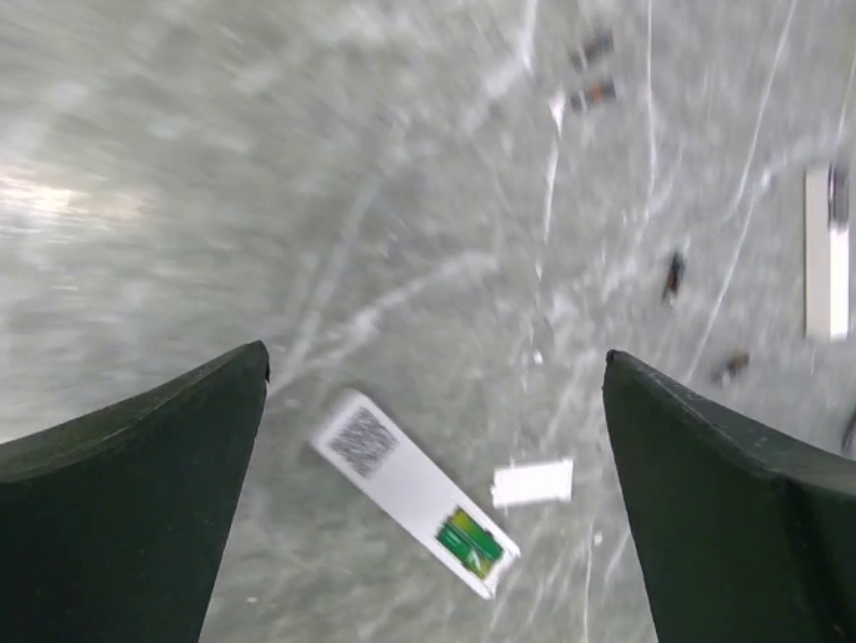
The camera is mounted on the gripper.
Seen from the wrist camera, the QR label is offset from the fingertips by 4.1 centimetres to the left.
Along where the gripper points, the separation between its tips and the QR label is 4.5 centimetres.
